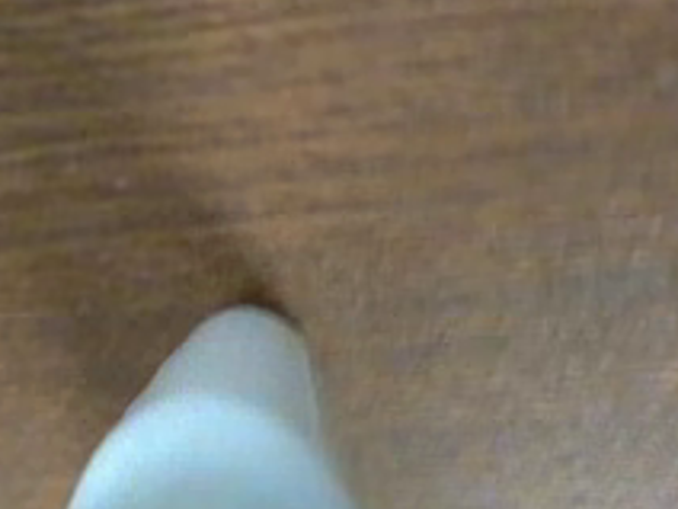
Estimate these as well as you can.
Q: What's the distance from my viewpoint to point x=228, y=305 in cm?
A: approx. 17.6 cm
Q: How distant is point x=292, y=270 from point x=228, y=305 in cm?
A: approx. 1.2 cm
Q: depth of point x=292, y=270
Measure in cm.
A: approx. 17.7 cm
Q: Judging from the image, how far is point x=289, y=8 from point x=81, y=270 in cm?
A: approx. 5.7 cm
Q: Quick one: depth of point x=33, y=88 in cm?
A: approx. 17.3 cm
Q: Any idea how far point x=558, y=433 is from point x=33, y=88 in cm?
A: approx. 10.6 cm
